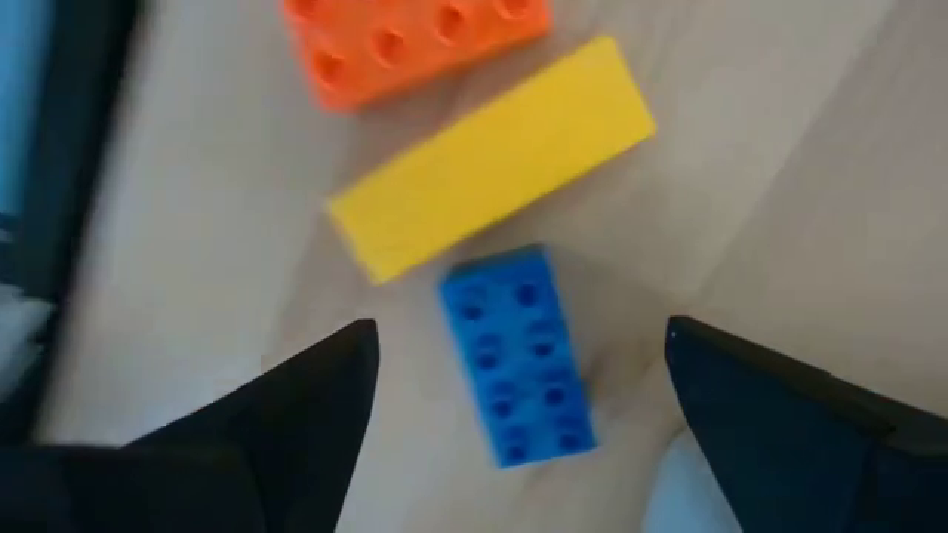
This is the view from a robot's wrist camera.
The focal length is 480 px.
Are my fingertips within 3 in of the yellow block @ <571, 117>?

yes

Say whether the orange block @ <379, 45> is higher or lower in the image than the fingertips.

In the image, the orange block @ <379, 45> appears higher than the fingertips.

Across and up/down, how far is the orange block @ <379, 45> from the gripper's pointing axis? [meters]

Move 0.032 m to the left and 0.064 m up.

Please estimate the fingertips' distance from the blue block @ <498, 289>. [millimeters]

Looks like 19 mm.

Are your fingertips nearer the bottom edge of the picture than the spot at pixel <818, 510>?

No.

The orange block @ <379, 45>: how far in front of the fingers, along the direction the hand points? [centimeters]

About 2.3 cm.

